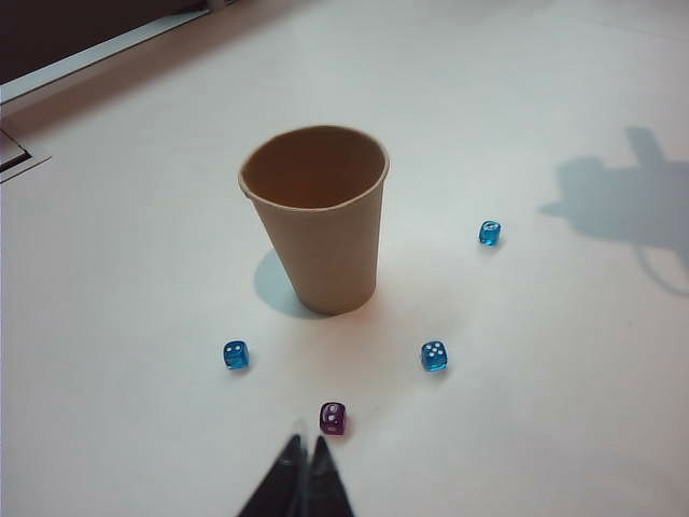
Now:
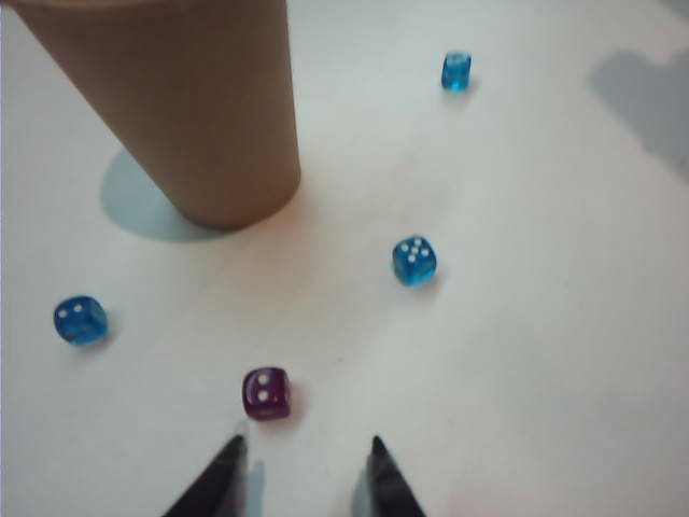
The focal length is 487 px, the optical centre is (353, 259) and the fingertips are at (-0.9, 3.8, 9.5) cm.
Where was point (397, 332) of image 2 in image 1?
[416, 398]
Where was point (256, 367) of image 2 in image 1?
[330, 401]
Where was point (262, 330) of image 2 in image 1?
[336, 380]
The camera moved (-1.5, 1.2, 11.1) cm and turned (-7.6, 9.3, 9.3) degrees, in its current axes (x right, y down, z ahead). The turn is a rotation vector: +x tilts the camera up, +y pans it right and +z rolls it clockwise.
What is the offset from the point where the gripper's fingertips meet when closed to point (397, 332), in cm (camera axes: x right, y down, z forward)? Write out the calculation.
Same point in image 1: (416, 398)
Lens distortion: small
With the camera's turn undone = (416, 398) rotated by (7.6, -9.3, -9.3) degrees = (352, 324)
Parallax in x = 352 − 397 = -45 px
Pixels from centre = 352 − 353 = -1 px
Depth = (focal length × move right − pixels from centre × move ahead) ÷ parallax = (487 × (-1.5) − (-1) × 11.1) ÷ (-45) = (-730.5 − (-11.1)) ÷ (-45) = -719.4 ÷ (-45) = 16.0 cm
Right of the camera = (x − centre x) × depth ÷ focal length = (397 − 353) × 16.0 ÷ 487 = 1.4 cm
Down from the camera = (y − centre y) × depth ÷ focal length = (332 − 259) × 16.0 ÷ 487 = 2.4 cm
From the fingertips = (right, down, depth) − fingertips = (1.4, 2.4, 16.0) − (-0.9, 3.8, 9.5) = (2.3, -1.4, 6.5) cm
Between the fingers? no
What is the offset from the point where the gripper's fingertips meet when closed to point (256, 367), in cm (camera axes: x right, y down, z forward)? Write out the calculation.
Same point in image 1: (330, 401)
Lens distortion: small
With the camera's turn undone = (330, 401) rotated by (7.6, -9.3, -9.3) degrees = (270, 343)
Parallax in y = 343 − 367 = -24 px
Pixels from centre = 343 − 259 = 84 px
Depth = (focal length × move down − pixels from centre × move ahead) ÷ parallax = (487 × 1.2 − 84 × 11.1) ÷ (-24) = (584.4 − 932.4) ÷ (-24) = -348 ÷ (-24) = 14.5 cm
Right of the camera = (x − centre x) × depth ÷ focal length = (256 − 353) × 14.5 ÷ 487 = -2.9 cm
Down from the camera = (y − centre y) × depth ÷ focal length = (367 − 259) × 14.5 ÷ 487 = 3.2 cm
From the fingertips = (right, down, depth) − fingertips = (-2.9, 3.2, 14.5) − (-0.9, 3.8, 9.5) = (-2.0, -0.6, 5.0) cm
Between the fingers? no
